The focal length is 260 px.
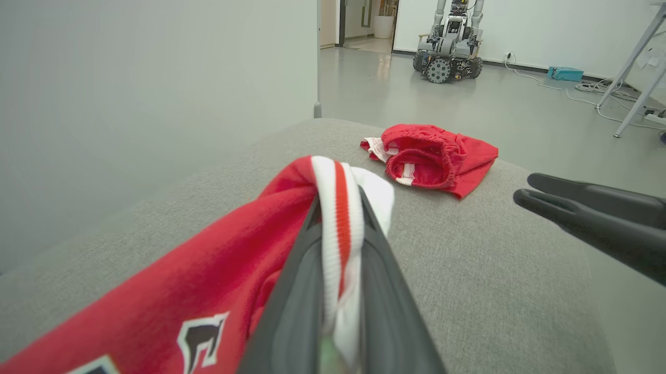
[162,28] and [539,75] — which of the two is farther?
[539,75]

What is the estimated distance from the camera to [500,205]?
1.035 feet

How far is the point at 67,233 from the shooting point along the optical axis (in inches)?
17.80

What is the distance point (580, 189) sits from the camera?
0.525 feet

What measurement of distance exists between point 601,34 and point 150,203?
3891 millimetres

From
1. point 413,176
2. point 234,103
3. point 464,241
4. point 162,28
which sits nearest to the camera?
point 464,241

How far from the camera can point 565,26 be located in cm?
265.2

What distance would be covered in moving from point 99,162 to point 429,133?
1.918 ft

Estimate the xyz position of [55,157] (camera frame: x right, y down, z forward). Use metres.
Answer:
(-0.470, -0.036, 0.405)

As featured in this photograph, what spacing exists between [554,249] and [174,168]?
70.4 cm

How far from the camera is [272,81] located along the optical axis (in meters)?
0.783

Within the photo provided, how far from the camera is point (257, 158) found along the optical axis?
0.380 meters

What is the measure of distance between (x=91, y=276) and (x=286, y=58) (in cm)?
76.6

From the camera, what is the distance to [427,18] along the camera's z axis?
3099 mm

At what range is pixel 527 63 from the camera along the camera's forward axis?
303.6cm

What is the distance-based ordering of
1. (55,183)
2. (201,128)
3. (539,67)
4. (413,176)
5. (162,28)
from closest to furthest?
(413,176), (55,183), (162,28), (201,128), (539,67)

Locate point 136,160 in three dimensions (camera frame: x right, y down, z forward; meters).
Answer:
(-0.411, -0.039, 0.519)

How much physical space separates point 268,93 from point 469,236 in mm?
705

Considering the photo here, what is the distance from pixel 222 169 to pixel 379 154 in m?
0.223

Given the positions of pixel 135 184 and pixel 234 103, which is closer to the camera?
pixel 135 184

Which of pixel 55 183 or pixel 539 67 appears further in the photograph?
pixel 539 67

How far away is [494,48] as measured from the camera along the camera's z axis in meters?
3.126

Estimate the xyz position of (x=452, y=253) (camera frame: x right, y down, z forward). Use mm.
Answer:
(116, 72, 243)
